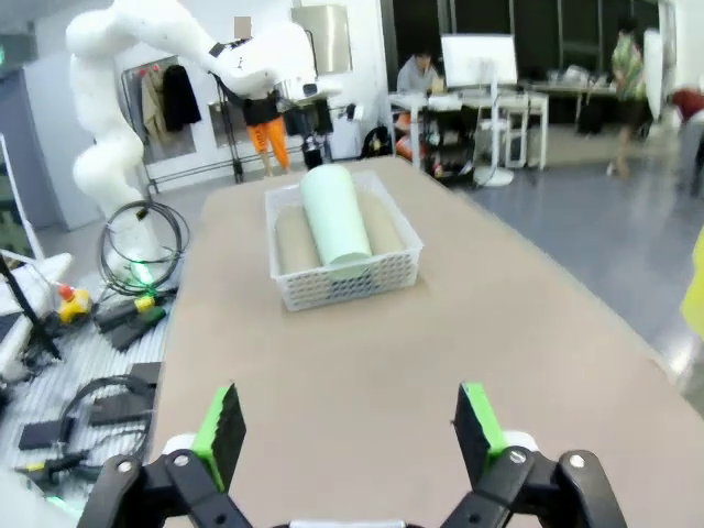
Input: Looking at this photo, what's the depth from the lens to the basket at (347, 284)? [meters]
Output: 0.552m.
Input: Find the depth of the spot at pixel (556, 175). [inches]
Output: 127.0in.
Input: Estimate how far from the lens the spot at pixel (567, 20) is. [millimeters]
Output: 3685mm.
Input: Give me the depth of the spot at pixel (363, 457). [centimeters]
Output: 36.2cm.
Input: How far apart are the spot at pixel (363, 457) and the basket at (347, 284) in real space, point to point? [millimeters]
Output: 253mm.
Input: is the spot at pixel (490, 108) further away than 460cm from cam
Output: Nope.
